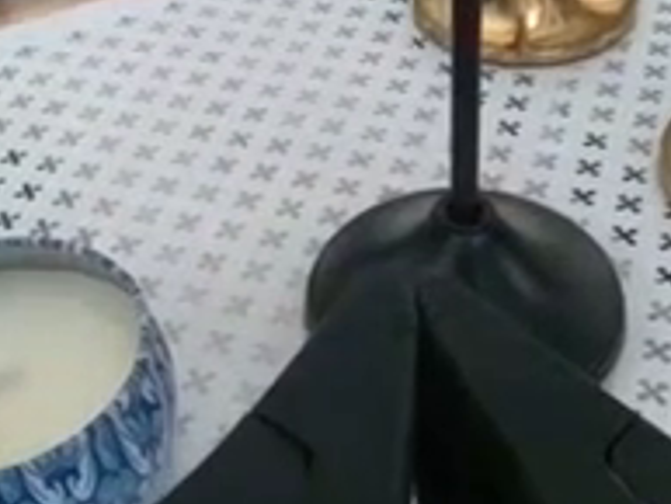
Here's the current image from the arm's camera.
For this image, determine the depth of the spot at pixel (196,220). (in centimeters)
27.8 cm.

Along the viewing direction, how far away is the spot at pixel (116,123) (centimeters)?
30.8 cm.

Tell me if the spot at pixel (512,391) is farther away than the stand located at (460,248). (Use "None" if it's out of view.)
No.

